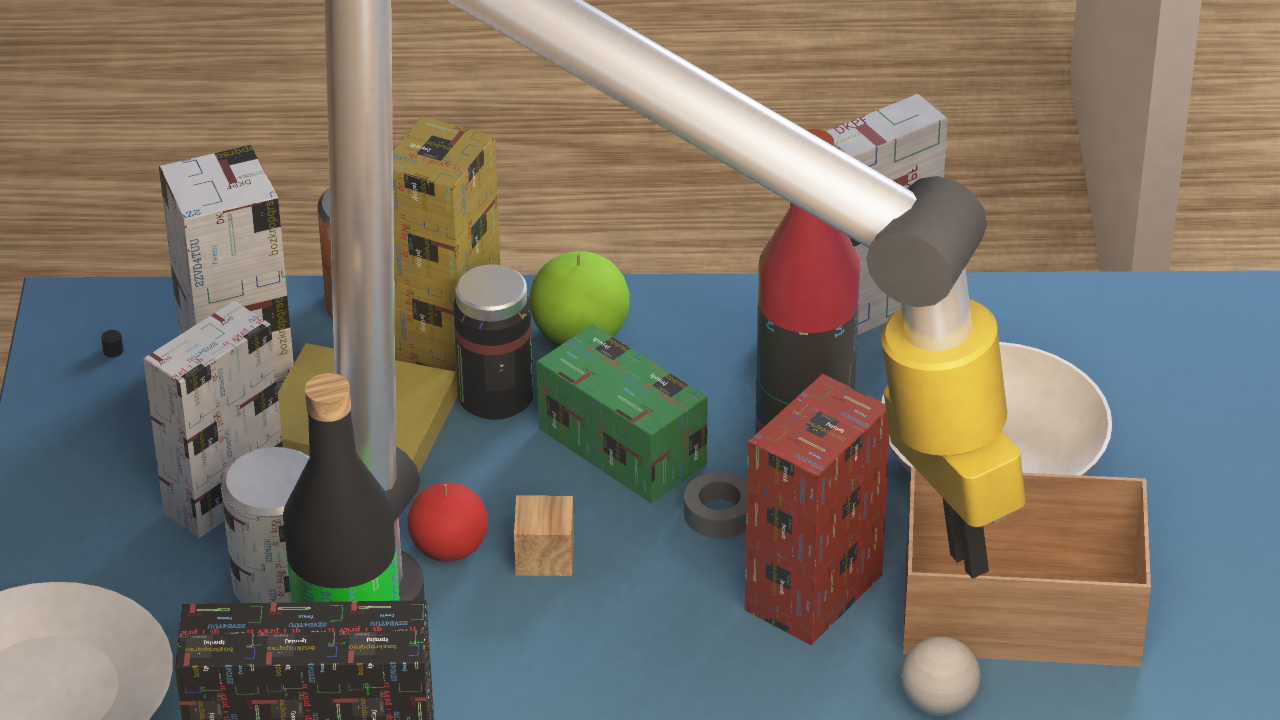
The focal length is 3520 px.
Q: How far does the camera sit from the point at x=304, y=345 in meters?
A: 2.81
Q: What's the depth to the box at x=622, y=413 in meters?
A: 2.68
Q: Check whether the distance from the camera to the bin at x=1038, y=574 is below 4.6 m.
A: Yes.
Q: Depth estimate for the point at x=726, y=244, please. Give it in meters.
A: 4.13
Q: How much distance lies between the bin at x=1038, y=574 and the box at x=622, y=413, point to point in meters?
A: 0.34
